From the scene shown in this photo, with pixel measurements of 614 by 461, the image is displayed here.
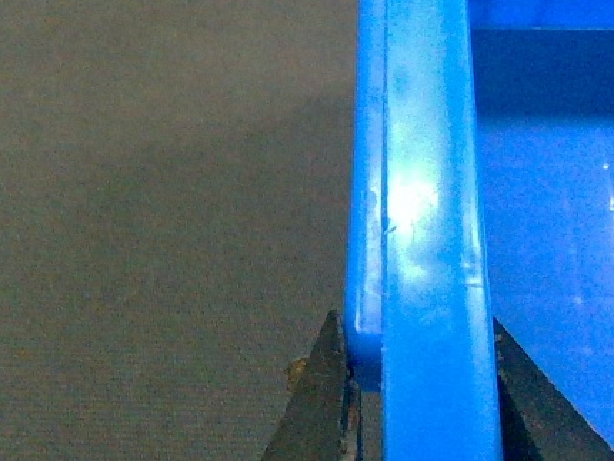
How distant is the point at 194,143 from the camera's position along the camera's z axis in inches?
13.71

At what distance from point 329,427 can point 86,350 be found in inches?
9.45

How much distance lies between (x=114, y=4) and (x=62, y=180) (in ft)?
0.531

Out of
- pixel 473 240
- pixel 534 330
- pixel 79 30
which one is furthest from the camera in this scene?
pixel 79 30

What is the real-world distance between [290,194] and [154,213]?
7.5 cm

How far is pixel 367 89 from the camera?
0.111 metres

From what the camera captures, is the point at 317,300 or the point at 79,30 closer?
the point at 317,300

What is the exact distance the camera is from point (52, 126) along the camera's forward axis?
368 mm

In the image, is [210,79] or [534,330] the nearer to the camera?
[534,330]

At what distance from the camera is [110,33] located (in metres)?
0.412

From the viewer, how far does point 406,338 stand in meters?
0.077

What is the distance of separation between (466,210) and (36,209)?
0.305m

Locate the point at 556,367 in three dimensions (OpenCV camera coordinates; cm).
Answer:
(9.9, 5.5, 22.4)

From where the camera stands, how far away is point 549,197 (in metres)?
0.263

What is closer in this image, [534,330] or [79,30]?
[534,330]

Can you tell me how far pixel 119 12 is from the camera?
1.393 feet

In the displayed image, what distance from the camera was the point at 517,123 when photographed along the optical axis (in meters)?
0.282

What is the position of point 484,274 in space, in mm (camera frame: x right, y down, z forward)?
(25, 6, 80)

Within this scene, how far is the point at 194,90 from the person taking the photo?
37.4 cm

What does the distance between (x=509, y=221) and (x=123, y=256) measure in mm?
196

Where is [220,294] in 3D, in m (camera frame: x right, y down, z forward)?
(-0.042, 0.031, 0.292)

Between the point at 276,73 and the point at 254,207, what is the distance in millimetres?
108

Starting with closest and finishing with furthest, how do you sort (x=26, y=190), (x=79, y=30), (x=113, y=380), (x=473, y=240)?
1. (x=473, y=240)
2. (x=113, y=380)
3. (x=26, y=190)
4. (x=79, y=30)
